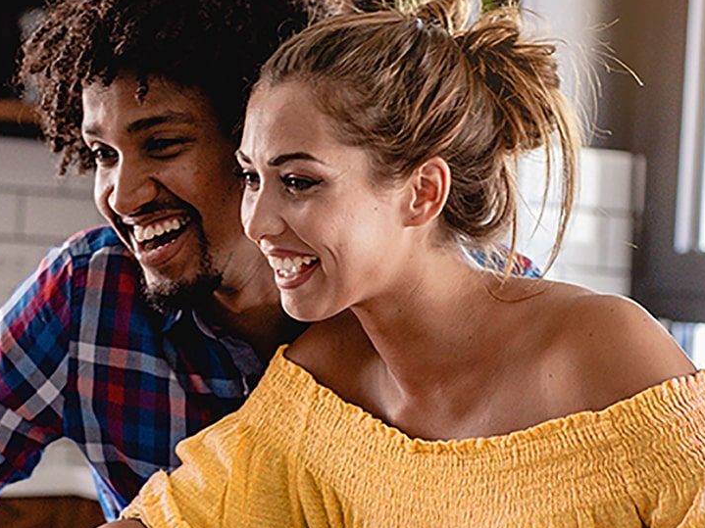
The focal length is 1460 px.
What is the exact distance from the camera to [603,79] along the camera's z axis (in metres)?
3.30

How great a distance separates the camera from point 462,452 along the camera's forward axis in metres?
1.27

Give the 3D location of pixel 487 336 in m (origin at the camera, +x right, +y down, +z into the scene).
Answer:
(0.12, 0.07, 1.33)

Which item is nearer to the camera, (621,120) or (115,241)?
(115,241)

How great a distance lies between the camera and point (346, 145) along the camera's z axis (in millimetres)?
1318

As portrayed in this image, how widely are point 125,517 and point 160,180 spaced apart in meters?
0.37

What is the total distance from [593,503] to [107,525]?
18.2 inches

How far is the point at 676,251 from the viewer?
10.3 ft

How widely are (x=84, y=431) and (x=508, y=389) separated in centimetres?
69

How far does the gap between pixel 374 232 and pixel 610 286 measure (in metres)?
1.95

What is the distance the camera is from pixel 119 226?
161cm

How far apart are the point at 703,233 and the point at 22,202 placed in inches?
58.5

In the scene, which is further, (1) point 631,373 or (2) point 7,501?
(2) point 7,501

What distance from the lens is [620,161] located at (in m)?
3.22

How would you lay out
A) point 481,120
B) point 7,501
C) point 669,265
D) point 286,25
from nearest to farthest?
1. point 481,120
2. point 286,25
3. point 7,501
4. point 669,265

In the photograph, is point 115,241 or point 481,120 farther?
point 115,241

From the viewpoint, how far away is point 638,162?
10.6ft

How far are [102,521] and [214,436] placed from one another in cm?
143

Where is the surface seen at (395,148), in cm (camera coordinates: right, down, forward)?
(4, -10, 133)

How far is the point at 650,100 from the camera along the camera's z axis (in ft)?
10.6

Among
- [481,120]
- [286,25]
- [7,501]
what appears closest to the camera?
[481,120]

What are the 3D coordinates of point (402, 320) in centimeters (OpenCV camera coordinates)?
(5, 5, 136)

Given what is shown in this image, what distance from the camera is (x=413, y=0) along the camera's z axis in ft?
4.96
